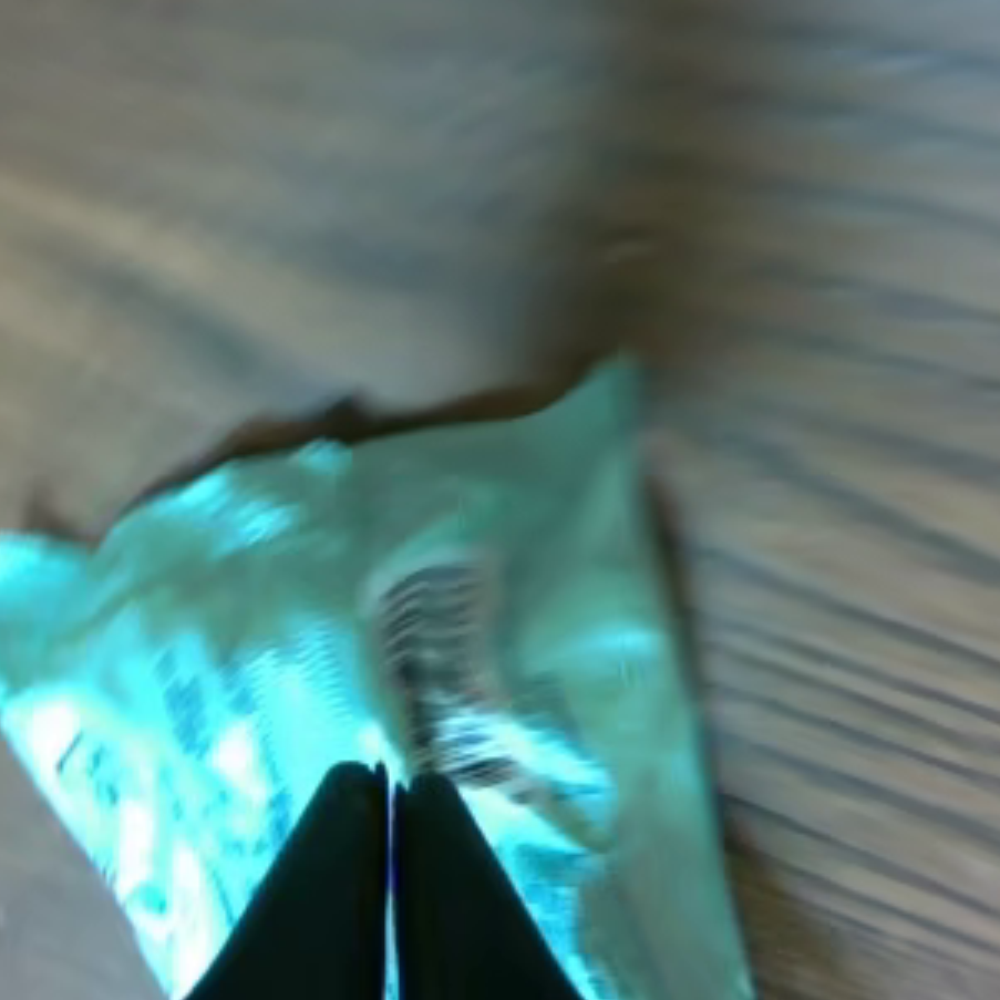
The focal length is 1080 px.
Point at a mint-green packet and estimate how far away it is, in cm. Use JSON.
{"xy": [380, 599], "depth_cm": 11.7}
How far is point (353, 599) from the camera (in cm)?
11.8
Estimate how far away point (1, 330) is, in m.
0.12
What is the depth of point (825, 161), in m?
0.10
